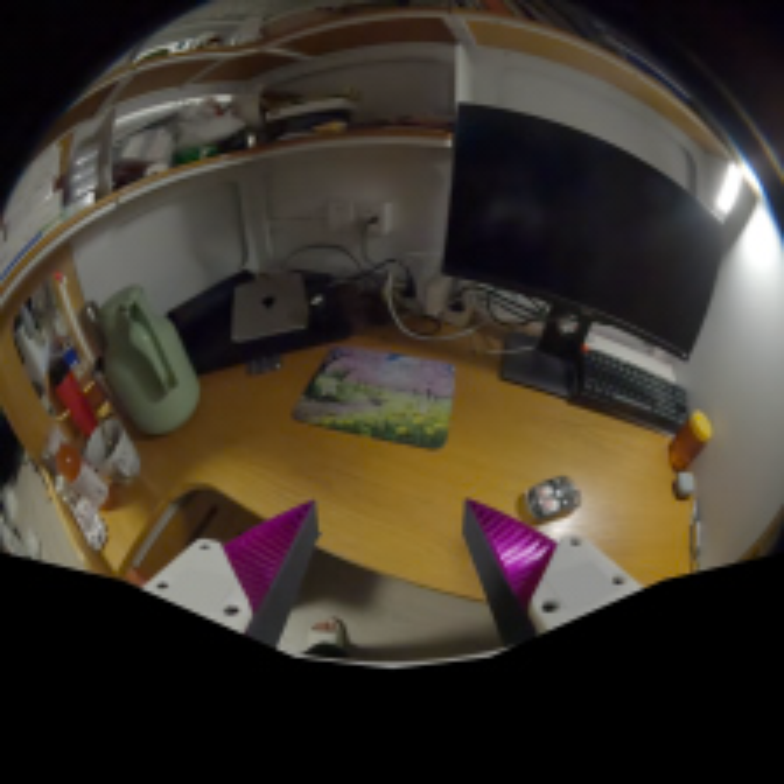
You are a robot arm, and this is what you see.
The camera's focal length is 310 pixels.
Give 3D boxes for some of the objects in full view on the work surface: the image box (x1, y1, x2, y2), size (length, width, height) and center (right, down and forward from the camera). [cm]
- computer mouse: [522, 476, 581, 522], [9.0, 6.0, 3.3], [24.0, 16.1, 39.0] cm

